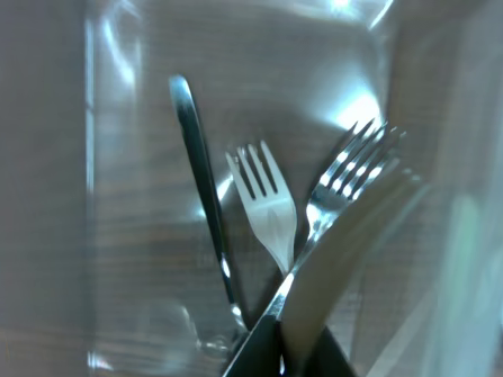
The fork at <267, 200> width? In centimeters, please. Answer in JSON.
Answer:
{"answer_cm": 2.7}
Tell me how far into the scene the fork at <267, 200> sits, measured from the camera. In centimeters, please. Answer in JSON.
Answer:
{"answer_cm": 20.3}
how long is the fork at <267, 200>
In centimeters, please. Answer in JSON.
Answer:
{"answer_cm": 7.1}
